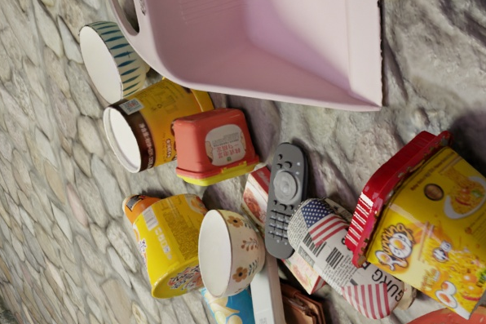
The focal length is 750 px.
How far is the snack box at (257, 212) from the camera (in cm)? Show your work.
Edges: (250, 172), (310, 294)
Real span ≈ 16.7 cm
Span in pixels = √((310 - 250)² + (294 - 172)²) = 136 px
Distance = focal length × real span / span in pixels = 750 × 16.7 / 136 = 92.1 cm
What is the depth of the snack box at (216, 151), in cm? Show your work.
Edges: (175, 170), (255, 150)
Real span ≈ 10.0 cm
Span in pixels = √((255 - 175)² + (170 - 150)²) = 82 px
Distance = focal length × real span / span in pixels = 750 × 10.0 / 82 = 91.5 cm
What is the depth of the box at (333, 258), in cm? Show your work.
Edges: (300, 203), (407, 307)
Real span ≈ 15.7 cm
Span in pixels = √((407 - 300)² + (307 - 203)²) = 149 px
Distance = focal length × real span / span in pixels = 750 × 15.7 / 149 = 79.0 cm
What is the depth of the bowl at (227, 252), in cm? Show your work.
Edges: (224, 209), (224, 297)
Real span ≈ 11.3 cm
Span in pixels = 297 - 209 = 88 px
Distance = focal length × real span / span in pixels = 750 × 11.3 / 88 = 96.3 cm
